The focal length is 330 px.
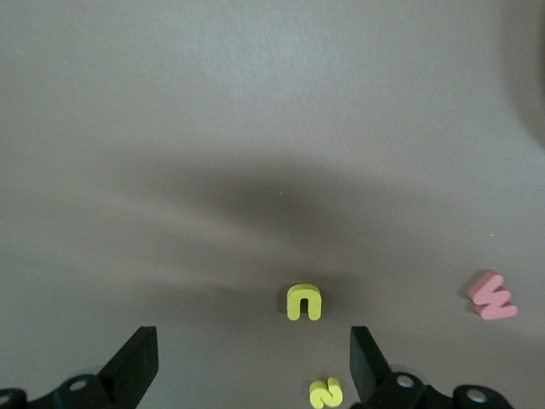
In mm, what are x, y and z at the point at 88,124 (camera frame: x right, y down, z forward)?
(-112, -50, 197)

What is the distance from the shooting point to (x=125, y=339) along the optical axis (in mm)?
237

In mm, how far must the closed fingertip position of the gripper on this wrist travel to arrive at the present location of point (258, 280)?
62

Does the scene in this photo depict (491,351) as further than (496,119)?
Yes

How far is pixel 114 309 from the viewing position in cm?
23.0

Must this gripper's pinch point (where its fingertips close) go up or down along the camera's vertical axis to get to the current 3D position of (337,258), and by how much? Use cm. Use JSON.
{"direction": "up", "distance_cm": 2.9}

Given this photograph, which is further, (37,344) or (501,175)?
(37,344)

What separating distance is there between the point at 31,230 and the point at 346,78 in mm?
221

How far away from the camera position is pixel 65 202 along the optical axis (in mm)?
210

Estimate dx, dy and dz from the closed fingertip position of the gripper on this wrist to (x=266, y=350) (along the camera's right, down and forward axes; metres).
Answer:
(0.004, 0.042, 0.076)

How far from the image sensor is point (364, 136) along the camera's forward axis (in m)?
0.200

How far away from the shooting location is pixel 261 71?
7.48 inches

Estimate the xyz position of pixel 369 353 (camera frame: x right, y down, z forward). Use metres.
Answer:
(0.035, 0.054, 0.123)

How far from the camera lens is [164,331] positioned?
0.235 metres

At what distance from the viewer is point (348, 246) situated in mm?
219

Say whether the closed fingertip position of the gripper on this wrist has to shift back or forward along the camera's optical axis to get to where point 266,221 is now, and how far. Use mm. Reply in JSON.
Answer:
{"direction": "forward", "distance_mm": 50}

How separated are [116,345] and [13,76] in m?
0.186

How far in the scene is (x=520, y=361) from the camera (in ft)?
0.801

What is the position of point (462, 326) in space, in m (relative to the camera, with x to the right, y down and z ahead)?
(0.136, 0.086, 0.236)

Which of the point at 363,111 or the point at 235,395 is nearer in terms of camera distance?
the point at 363,111

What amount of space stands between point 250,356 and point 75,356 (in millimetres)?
129

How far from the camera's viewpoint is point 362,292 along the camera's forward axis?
228 millimetres

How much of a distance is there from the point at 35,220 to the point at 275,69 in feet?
0.593

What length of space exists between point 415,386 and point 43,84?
0.778 ft

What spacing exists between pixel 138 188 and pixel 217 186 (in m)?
0.050
